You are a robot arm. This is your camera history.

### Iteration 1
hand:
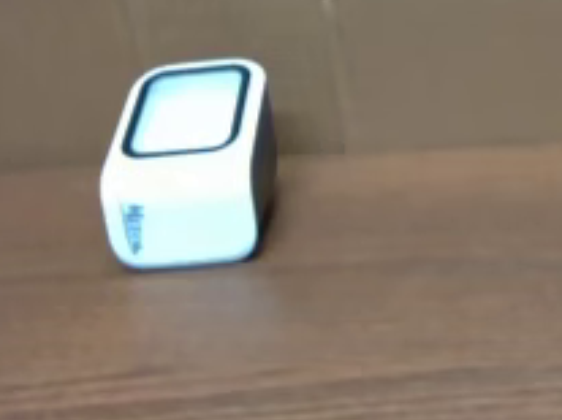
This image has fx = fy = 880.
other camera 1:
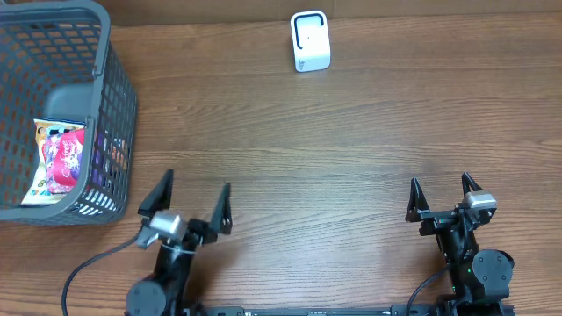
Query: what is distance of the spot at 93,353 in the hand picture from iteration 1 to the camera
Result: Roughly 483 mm from the viewpoint.
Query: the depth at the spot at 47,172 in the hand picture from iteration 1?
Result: Roughly 734 mm from the viewpoint.

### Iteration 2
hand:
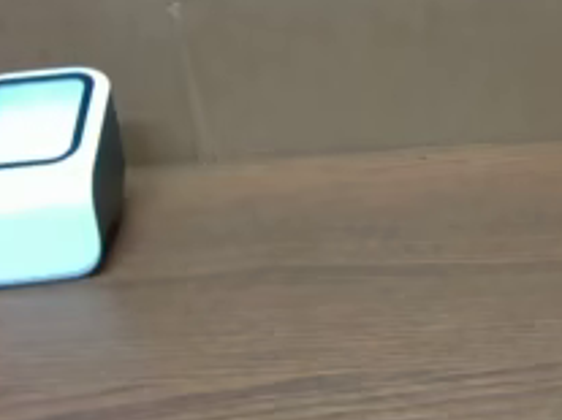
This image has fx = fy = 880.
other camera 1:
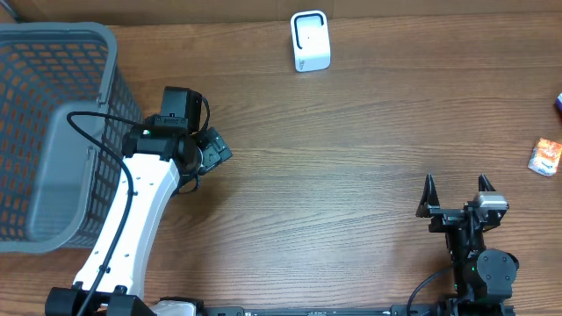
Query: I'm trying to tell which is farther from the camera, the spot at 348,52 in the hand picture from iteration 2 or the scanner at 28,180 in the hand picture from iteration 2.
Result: The spot at 348,52 in the hand picture from iteration 2, by depth.
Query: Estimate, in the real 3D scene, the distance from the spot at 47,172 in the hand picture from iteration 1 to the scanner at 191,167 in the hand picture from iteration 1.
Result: Around 245 mm.
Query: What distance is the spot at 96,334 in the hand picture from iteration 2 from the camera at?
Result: Depth: 480 mm.
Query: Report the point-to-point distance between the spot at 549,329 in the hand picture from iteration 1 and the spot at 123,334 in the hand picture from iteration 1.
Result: Roughly 225 mm in a straight line.
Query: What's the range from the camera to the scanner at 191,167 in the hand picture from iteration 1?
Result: 526 mm.
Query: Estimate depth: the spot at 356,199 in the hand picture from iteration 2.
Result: 576 mm.
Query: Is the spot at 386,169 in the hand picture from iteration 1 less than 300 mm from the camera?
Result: no
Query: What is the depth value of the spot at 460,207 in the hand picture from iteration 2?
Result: Somewhere near 543 mm.
